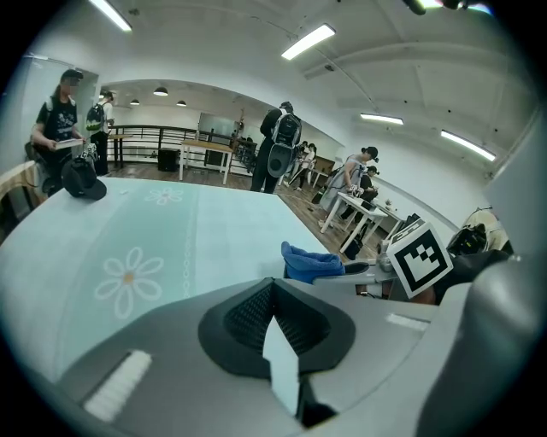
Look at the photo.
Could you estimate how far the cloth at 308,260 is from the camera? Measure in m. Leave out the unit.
0.195
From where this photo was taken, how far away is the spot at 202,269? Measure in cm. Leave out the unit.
24.3
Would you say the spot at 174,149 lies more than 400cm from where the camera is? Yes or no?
no
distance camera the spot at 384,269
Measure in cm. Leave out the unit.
13.0
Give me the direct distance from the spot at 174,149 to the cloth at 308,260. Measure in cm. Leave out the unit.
336.4
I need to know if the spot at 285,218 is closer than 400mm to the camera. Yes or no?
no
